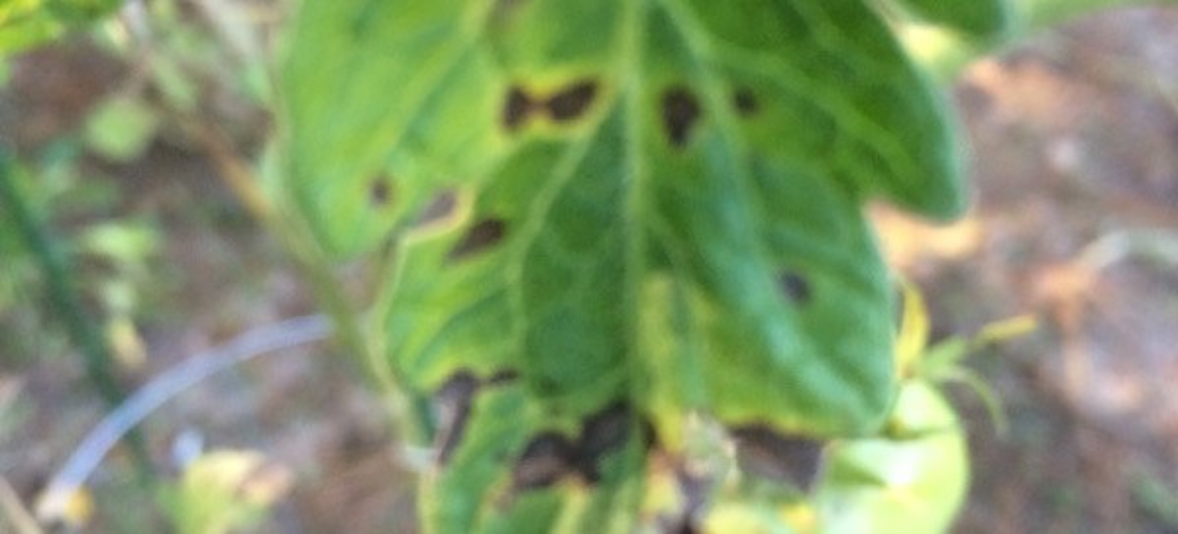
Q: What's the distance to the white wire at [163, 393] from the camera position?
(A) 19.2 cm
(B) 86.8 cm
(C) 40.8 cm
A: (B) 86.8 cm
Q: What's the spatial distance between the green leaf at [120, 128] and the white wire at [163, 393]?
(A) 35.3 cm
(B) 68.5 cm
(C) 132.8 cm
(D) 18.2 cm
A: (D) 18.2 cm
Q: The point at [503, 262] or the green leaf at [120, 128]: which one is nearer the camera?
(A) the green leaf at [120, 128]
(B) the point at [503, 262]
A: (B) the point at [503, 262]
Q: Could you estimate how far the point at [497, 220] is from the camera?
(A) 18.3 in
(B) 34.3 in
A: (A) 18.3 in
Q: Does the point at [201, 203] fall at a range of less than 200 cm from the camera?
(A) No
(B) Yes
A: (B) Yes
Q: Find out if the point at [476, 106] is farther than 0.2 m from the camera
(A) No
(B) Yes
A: (B) Yes
